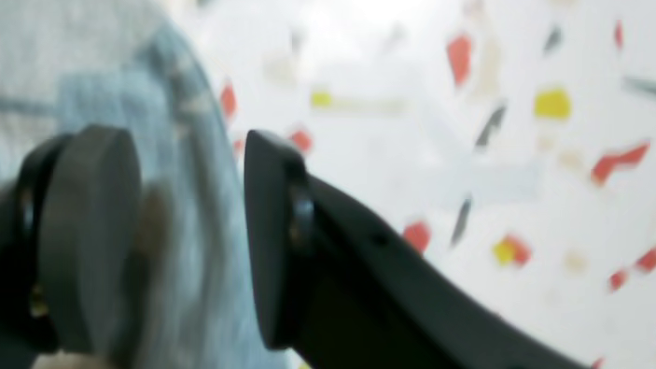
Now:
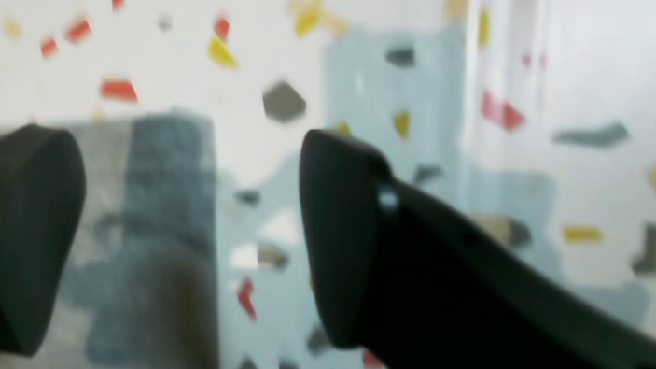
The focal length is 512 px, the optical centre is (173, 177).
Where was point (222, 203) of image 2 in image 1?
out of view
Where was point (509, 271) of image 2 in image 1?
on the gripper
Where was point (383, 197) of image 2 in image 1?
on the gripper
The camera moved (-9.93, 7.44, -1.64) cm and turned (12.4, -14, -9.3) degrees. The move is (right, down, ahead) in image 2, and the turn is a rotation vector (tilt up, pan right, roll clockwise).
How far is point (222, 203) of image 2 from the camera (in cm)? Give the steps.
Same point in image 1: out of view, so can't triangulate
Estimated depth ≈ 17.5 cm
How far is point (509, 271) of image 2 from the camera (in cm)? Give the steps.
Same point in image 1: it moves with the camera, so can't triangulate
Estimated depth ≈ 6.6 cm
